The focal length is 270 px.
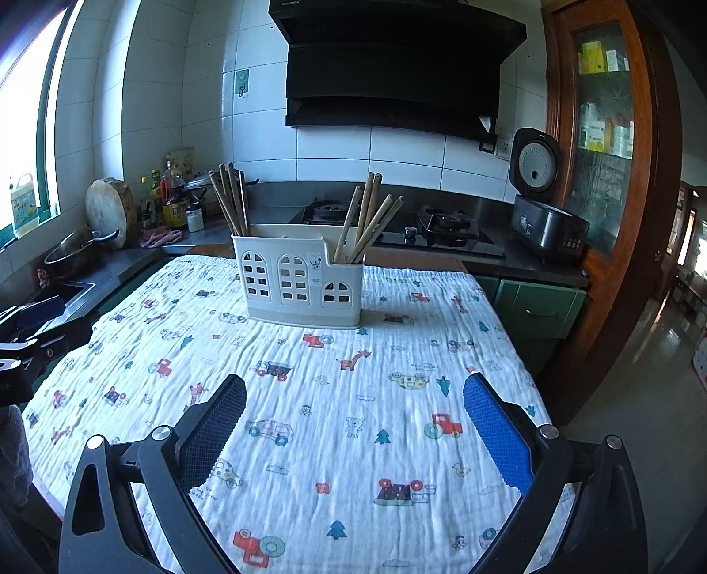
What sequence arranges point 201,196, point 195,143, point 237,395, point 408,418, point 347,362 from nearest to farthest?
point 237,395 < point 408,418 < point 347,362 < point 201,196 < point 195,143

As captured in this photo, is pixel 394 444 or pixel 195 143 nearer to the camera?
pixel 394 444

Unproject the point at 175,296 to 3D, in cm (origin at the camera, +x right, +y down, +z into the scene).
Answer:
(-36.5, -0.8, 47.6)

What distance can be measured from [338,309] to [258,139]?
1.081m

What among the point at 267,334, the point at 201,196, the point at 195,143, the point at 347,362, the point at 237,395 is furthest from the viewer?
the point at 195,143

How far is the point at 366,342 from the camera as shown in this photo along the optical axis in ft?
1.282

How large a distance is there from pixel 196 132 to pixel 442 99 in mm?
1168

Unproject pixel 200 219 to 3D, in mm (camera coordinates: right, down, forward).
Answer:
(-577, -310, 891)

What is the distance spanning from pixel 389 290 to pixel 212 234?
0.687m

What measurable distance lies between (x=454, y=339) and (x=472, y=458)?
20.7cm

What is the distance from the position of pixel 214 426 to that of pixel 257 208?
48.88 inches

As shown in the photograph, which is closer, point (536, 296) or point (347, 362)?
point (347, 362)

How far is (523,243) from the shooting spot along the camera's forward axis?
866 mm

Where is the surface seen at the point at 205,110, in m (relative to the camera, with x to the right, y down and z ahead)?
(-0.730, -0.944, 0.956)

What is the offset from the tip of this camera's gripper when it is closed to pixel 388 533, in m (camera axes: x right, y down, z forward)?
(0.029, 0.162, 0.038)

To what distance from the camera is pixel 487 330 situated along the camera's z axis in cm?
42.5

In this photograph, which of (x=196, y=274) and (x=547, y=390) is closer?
(x=196, y=274)

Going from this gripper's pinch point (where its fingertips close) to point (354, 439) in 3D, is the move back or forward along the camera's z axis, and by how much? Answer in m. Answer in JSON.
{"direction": "forward", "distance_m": 0.125}

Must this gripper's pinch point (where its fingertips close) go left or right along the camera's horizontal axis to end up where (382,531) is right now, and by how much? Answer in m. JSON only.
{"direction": "right", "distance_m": 0.024}

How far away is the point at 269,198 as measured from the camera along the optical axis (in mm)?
1174

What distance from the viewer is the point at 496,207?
1.099m

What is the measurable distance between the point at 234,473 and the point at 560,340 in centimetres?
112.5

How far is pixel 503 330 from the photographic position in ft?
1.386

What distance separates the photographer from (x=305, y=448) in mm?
241

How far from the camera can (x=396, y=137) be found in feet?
3.321

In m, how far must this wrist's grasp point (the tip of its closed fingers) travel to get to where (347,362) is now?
0.226

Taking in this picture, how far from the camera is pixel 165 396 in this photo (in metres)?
0.272
